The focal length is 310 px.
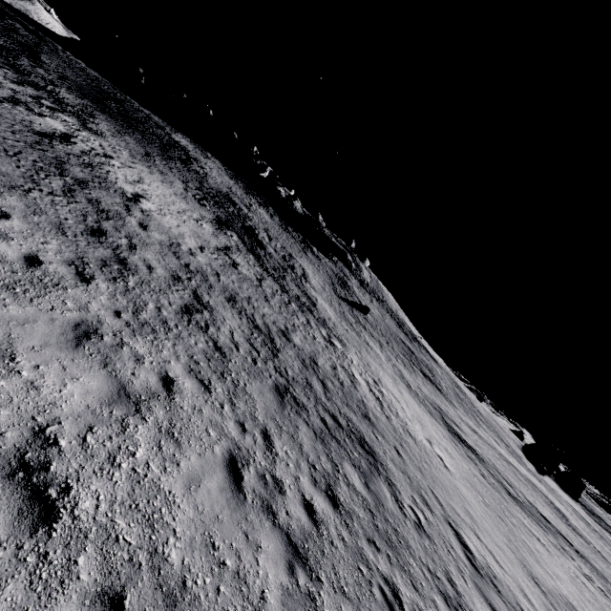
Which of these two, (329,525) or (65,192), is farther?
(65,192)

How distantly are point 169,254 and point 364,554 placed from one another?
1264 cm

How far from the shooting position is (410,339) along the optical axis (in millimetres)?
58938

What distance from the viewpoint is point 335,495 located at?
7598 millimetres

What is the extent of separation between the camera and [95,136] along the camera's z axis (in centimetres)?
2044

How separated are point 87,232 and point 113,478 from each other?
8.57m

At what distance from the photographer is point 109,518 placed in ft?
12.5

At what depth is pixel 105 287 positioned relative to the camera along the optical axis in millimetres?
8047

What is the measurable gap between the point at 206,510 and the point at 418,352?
5365 cm

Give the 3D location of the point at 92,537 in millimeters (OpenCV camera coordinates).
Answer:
(-2479, 2700, 3549)

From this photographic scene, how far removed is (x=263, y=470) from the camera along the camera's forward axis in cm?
653

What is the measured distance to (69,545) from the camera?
3.36 meters

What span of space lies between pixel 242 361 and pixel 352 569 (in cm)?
604

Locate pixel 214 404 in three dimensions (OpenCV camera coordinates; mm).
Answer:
(-2157, 2337, 7227)

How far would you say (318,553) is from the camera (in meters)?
5.72

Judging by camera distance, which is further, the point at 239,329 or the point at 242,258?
the point at 242,258

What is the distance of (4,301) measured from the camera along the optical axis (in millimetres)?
5434

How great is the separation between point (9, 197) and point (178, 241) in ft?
25.1

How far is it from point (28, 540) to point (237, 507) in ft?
9.58

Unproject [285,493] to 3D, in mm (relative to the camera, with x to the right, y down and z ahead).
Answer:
(-413, 3955, 6441)

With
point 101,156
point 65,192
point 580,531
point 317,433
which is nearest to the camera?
point 317,433

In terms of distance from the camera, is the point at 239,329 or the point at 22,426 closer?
the point at 22,426

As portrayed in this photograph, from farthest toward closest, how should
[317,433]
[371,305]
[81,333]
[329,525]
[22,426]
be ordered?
1. [371,305]
2. [317,433]
3. [329,525]
4. [81,333]
5. [22,426]
